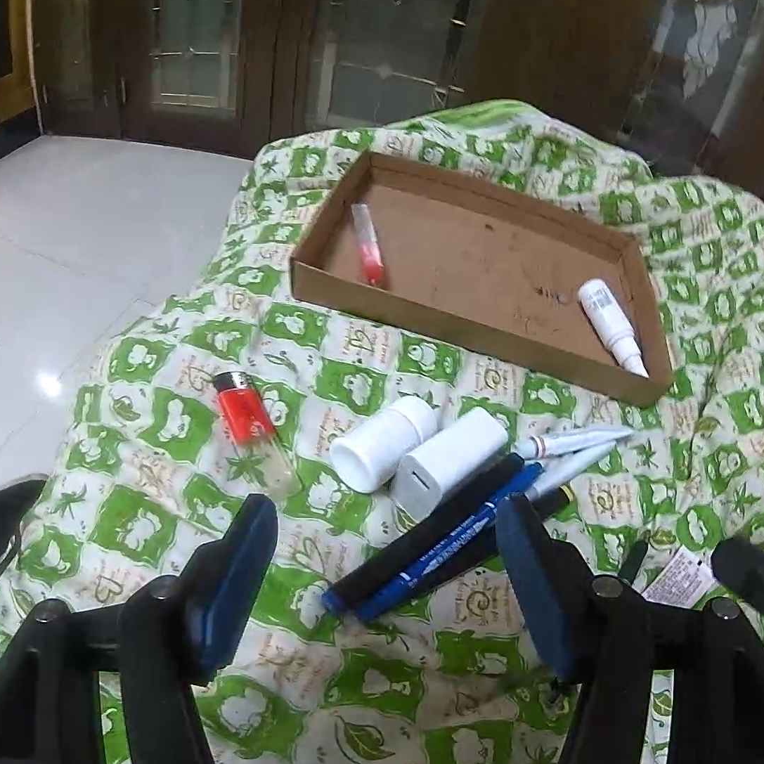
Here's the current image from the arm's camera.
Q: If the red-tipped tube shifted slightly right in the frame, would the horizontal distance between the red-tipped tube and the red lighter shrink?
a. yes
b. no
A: b.
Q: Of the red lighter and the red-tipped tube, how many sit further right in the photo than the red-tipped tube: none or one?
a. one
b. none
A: b.
